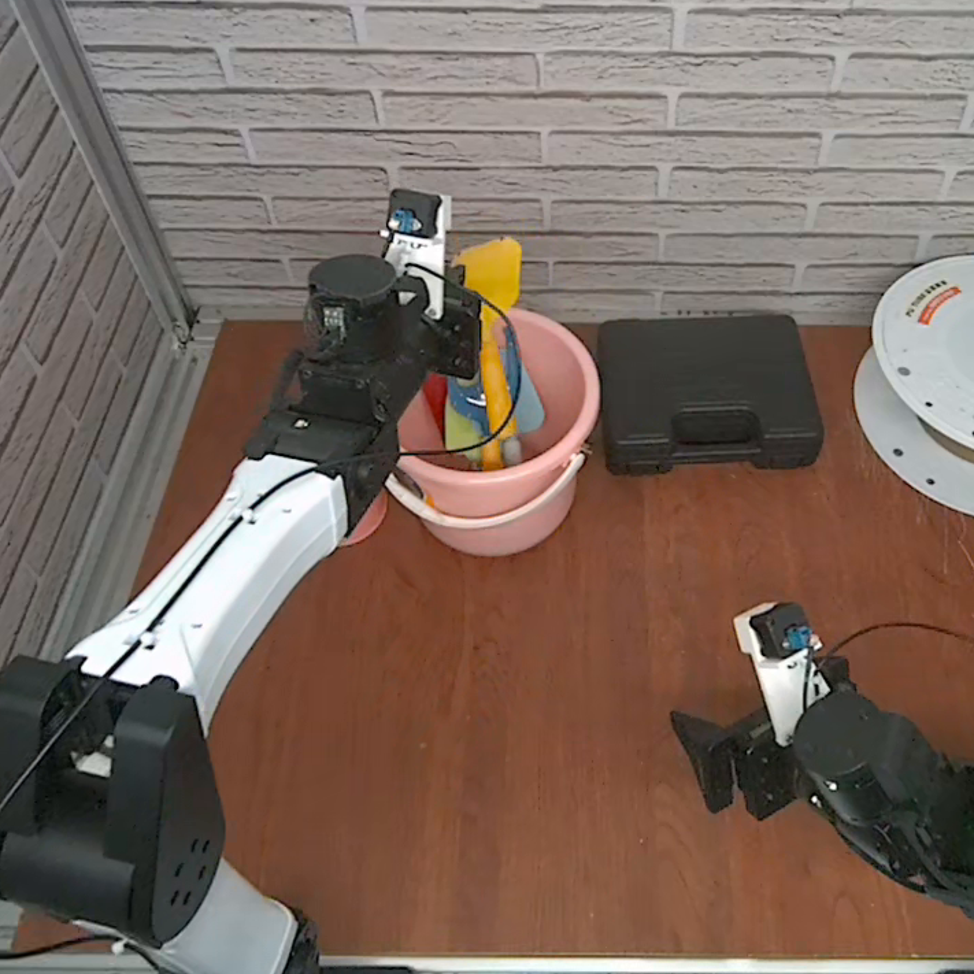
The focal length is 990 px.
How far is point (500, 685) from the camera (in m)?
0.94
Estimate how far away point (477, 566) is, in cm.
100.6
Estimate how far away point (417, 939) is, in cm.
80.0
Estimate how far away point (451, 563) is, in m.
1.01
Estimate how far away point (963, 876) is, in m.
0.57
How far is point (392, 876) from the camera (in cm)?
82.6
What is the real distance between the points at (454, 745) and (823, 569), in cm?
40.3
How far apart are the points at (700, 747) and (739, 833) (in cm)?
21.4
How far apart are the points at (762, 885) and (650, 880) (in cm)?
9.3
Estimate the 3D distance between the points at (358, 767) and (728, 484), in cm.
47.0
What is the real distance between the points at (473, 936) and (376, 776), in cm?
16.1
